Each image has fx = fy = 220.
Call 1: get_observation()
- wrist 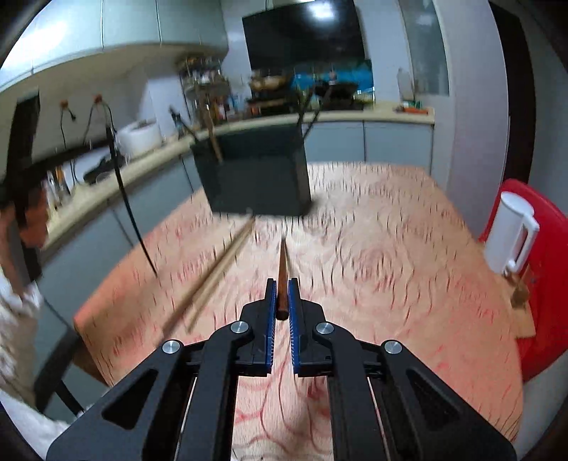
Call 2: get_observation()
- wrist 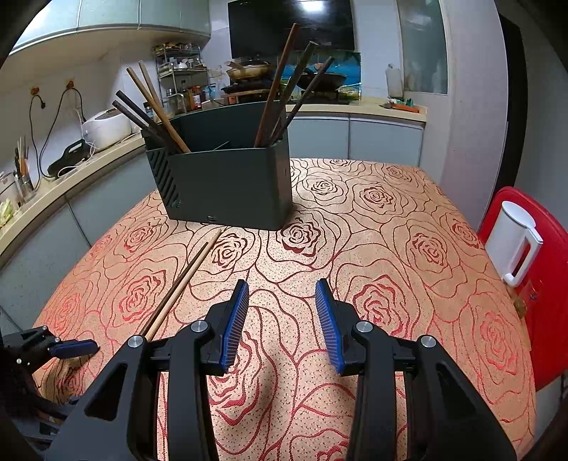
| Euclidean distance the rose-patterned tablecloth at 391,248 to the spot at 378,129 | 0.894 metres |
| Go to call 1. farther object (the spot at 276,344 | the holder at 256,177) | the holder at 256,177 |
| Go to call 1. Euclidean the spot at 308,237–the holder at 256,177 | 0.137 metres |
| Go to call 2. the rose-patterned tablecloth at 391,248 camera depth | 0.247 metres |
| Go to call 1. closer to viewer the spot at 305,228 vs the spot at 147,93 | the spot at 305,228 |
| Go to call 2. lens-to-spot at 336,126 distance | 0.948 metres |
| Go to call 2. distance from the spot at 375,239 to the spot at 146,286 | 0.293 metres |
